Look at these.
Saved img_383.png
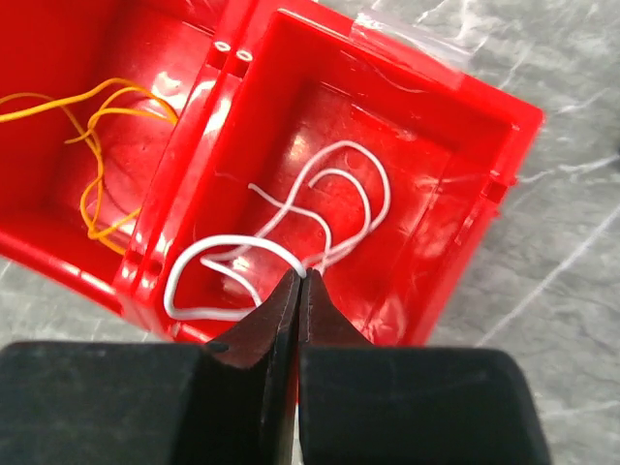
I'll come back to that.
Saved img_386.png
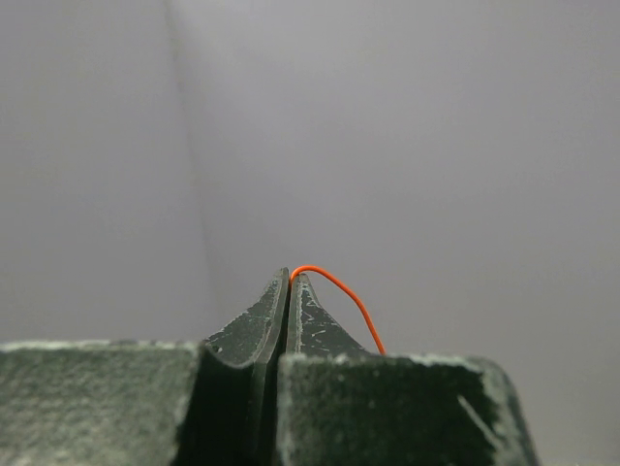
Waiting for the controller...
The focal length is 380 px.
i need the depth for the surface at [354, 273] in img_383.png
23.0cm
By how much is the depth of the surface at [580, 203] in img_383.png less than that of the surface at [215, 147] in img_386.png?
35.2cm
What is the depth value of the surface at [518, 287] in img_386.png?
63.5cm
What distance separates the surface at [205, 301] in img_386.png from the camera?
63.8cm
